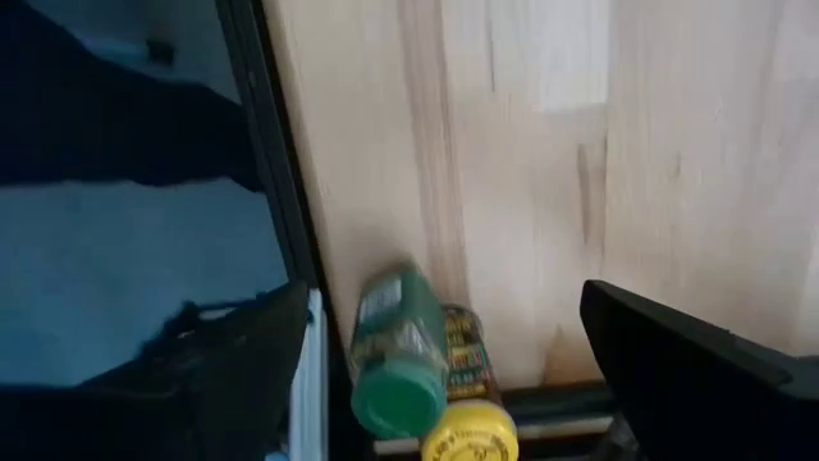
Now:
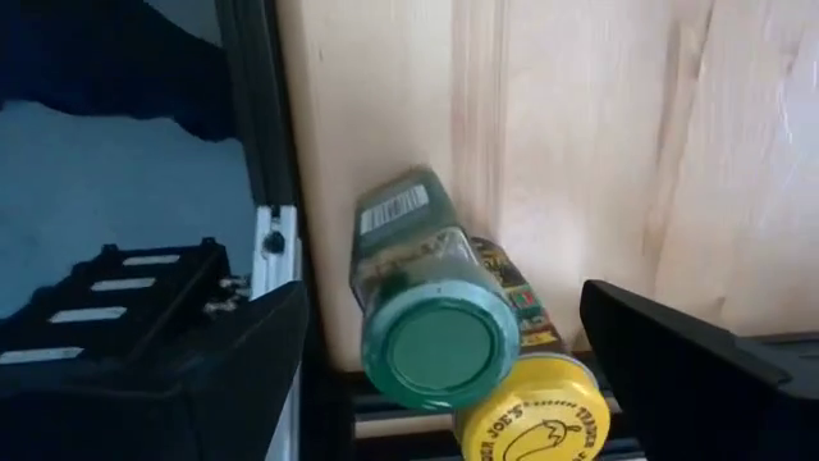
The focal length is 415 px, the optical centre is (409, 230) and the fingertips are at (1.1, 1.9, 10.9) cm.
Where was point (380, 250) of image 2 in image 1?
[367, 335]
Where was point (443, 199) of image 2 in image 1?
[411, 293]
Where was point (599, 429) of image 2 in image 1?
[509, 450]
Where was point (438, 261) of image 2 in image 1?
[398, 349]
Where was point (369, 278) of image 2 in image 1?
[359, 357]
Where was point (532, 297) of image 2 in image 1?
[480, 355]
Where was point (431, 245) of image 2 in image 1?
[396, 335]
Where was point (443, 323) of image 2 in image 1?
[399, 389]
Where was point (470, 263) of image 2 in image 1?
[418, 351]
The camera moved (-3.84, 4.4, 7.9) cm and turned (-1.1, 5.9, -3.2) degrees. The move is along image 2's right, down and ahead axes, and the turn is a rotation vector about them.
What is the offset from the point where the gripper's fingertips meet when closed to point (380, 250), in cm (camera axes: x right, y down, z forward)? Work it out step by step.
Match in image 1: (367, 335)
Lens distortion: small
With the camera's turn undone = (367, 335) rotated by (1.1, -5.9, 3.2) degrees = (318, 324)
Disparity in y = 324 - 250 = 74 px
Pixels from centre = 324 - 230 = 94 px
Depth = (focal length * move down - pixels from centre * move ahead) / disparity = (415 * 4.4 - 94 * 7.9) / 74 = (1826 - 742.6) / 74 = 1083.4 / 74 = 14.6 cm
Right of the camera = (x - centre x) * depth / focal length = (380 - 409) * 14.6 / 415 = -1.0 cm
Down from the camera = (y - centre y) * depth / focal length = (250 - 230) * 14.6 / 415 = 0.7 cm
Offset = (right, down, depth) - fingertips = (-1.0, 0.7, 14.6) - (1.1, 1.9, 10.9) = (-2.1, -1.2, 3.7) cm
Would closing now pinch that exact spot? no
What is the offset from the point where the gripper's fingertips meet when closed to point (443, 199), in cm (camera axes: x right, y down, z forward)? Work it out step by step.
Match in image 1: (411, 293)
Lens distortion: small
With the camera's turn undone = (411, 293) rotated by (1.1, -5.9, 3.2) degrees = (365, 284)
Disparity in y = 284 - 199 = 85 px
Pixels from centre = 284 - 230 = 54 px
Depth = (focal length * move down - pixels from centre * move ahead) / disparity = (415 * 4.4 - 54 * 7.9) / 85 = (1826 - 426.6) / 85 = 1399.4 / 85 = 16.5 cm
Right of the camera = (x - centre x) * depth / focal length = (443 - 409) * 16.5 / 415 = 1.4 cm
Down from the camera = (y - centre y) * depth / focal length = (199 - 230) * 16.5 / 415 = -1.2 cm
Offset = (right, down, depth) - fingertips = (1.4, -1.2, 16.5) - (1.1, 1.9, 10.9) = (0.3, -3.1, 5.6) cm
Would closing now pinch that exact spot? no
